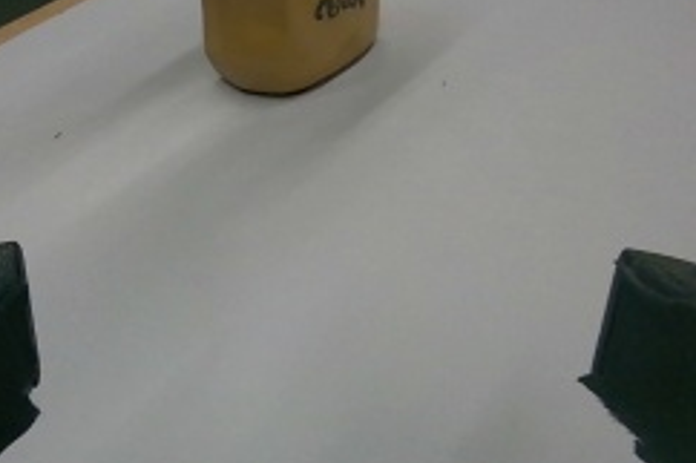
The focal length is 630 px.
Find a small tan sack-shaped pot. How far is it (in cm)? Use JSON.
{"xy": [289, 18], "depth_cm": 25.4}
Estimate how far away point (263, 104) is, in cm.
27.8
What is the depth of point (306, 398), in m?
0.16
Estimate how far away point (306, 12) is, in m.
0.25
